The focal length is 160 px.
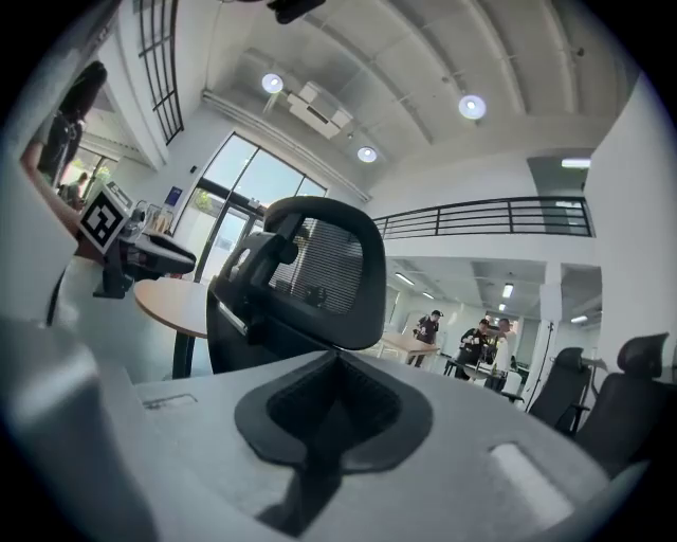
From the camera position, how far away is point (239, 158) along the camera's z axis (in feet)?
11.132

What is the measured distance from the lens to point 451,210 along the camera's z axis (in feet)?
9.549

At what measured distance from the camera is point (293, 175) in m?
4.407

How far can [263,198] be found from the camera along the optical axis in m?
3.999

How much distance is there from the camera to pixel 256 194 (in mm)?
3863

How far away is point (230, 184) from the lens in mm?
3384

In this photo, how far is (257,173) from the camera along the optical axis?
3.787 meters

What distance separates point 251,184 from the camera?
3.739 m
